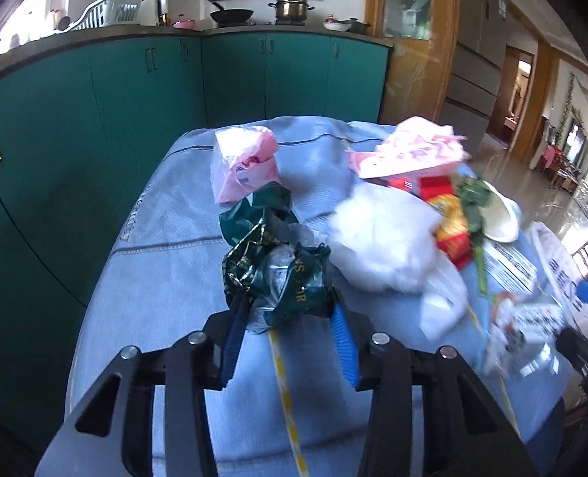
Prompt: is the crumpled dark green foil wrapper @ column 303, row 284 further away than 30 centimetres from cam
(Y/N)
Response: N

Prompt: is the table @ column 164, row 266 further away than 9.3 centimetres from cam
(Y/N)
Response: Y

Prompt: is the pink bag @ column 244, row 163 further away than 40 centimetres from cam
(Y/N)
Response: N

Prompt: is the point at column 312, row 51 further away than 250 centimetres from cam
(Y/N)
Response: N

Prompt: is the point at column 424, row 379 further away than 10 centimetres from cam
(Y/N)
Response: N

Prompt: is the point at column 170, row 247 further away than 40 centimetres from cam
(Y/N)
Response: N

